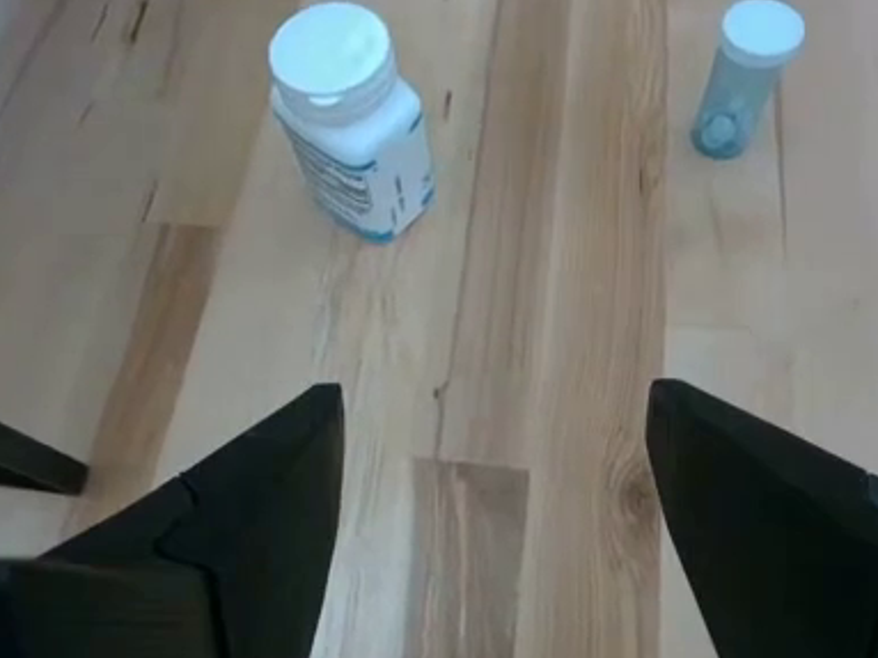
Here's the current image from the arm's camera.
- How far to the left or right of where the gripper is pointing is the blue bottle @ [741, 74] (cm)? Leave out the unit. Positive means right.
= +9.8
- Which side of the fingers is the white bottle @ [351, 115] on, and how far over (cm)? Leave out the unit. Positive means right.
= -3.4
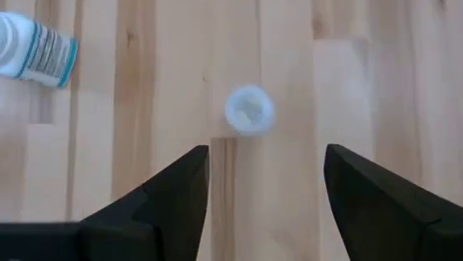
- How far to the left or right of where the gripper is pointing is the blue label @ [48, 54] (cm)? Leave out the unit. Positive means right.
= -16.9
- Which side of the fingers is the small pale-blue bottle @ [249, 110] on, and how far over (cm)? Leave out the unit. Count right as positive.
= -0.2
